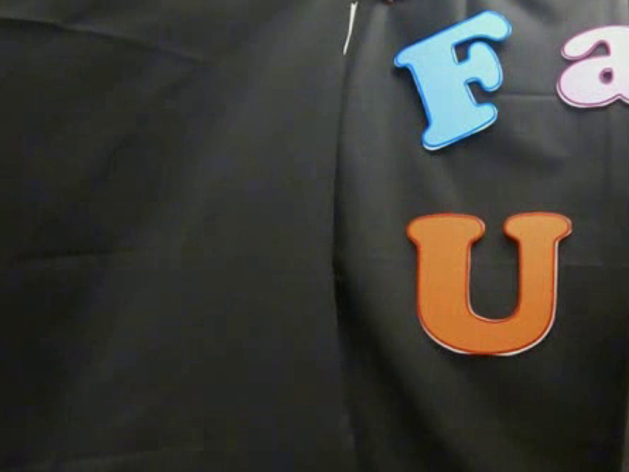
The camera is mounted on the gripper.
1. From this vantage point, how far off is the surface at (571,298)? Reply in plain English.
About 28.1 inches from the camera.
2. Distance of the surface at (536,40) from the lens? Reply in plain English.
Around 31.0 inches.
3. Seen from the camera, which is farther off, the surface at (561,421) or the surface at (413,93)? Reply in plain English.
The surface at (413,93) sits farther back.
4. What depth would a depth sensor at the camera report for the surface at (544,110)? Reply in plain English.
Its depth is about 30.3 inches.
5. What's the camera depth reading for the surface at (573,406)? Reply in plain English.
27.3 inches, roughly.
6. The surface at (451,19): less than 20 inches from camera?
No
